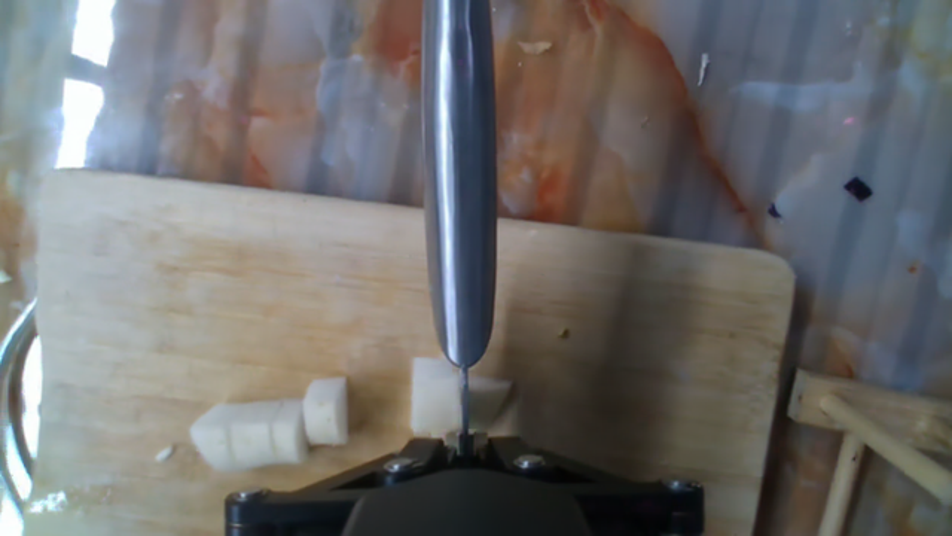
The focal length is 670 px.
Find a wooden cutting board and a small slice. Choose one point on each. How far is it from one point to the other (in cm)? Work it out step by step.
Wooden cutting board: at (179, 298), depth ≈ 30.1 cm
Small slice: at (325, 410), depth ≈ 27.5 cm
Offset across the image ≈ 8.4 cm
Depth offset = 30.1 - 27.5 = 2.6 cm
Total distance = √(offset across the image² + depth offset²) = √(8.4² + 2.6²) = 8.8 cm
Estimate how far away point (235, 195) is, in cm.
29.6
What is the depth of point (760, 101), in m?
0.294
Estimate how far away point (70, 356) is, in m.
0.307
